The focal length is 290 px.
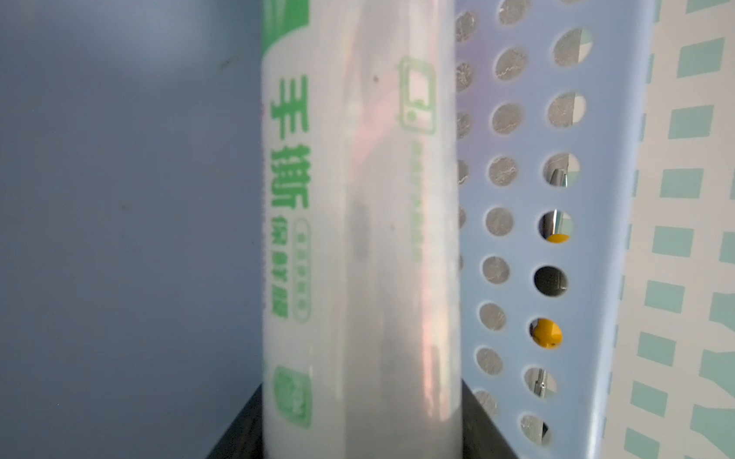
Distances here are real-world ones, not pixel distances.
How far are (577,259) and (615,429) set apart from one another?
0.45 m

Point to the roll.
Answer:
(358, 249)

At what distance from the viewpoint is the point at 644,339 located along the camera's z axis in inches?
14.02

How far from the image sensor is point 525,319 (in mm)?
107

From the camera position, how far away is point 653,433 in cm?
35.5

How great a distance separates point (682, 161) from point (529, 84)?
370mm

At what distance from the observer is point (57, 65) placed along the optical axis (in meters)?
0.06

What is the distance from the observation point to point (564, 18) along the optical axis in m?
0.09

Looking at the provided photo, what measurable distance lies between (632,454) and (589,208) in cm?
46.6

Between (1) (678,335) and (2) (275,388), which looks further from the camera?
(1) (678,335)

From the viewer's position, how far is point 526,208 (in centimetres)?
9.9

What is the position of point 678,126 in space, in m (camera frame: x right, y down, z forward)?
(0.335, -0.104, 0.326)

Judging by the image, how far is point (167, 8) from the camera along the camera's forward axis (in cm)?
6.8

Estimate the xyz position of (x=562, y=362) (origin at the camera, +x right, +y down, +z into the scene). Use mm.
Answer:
(66, 42, 101)

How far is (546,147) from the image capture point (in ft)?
0.31

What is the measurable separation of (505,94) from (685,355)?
0.42 m

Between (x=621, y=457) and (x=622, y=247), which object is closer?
(x=622, y=247)

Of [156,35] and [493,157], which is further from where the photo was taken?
[493,157]
